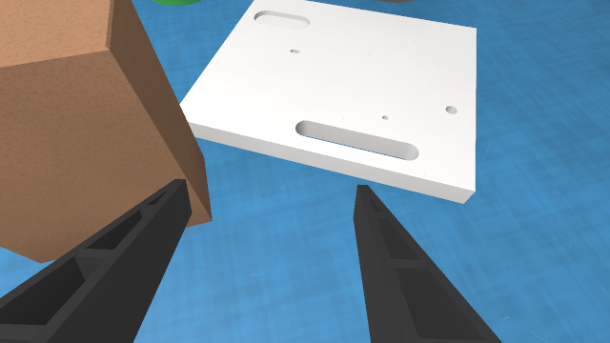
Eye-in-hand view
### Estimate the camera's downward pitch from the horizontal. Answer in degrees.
57

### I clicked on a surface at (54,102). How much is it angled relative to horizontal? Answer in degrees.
90

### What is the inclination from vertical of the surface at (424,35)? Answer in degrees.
90

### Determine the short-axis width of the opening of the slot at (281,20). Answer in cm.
2

